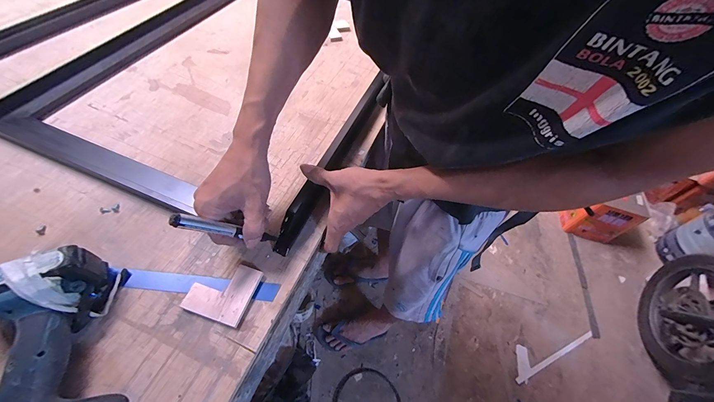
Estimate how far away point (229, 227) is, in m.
0.358
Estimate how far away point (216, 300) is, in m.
0.374
